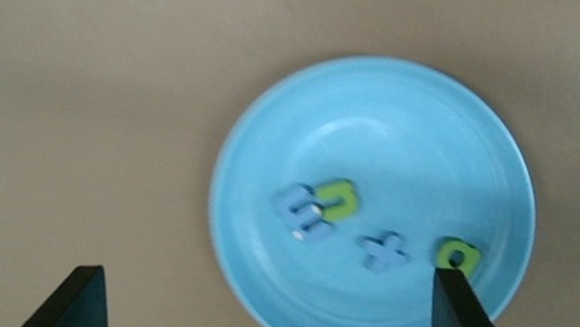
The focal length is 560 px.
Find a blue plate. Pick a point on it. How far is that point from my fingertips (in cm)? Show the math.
Where the fingertips would meet: pixel (269, 299), depth: about 16.4 cm
Blue plate: pixel (434, 165), depth: about 35.4 cm
Ahead = object depth - fingertip depth = 35.4 - 16.4 = 19.0 cm
Right of the fingertips: about 9.4 cm
Down from the fingertips: about -1.4 cm
Distance = sqrt(ahead^2 + right^2 + down^2) = sqrt(19.0^2 + 9.4^2 + (-1.4)^2) = 21.2 cm
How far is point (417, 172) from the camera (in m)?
0.36
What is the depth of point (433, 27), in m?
0.35
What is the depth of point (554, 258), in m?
0.36
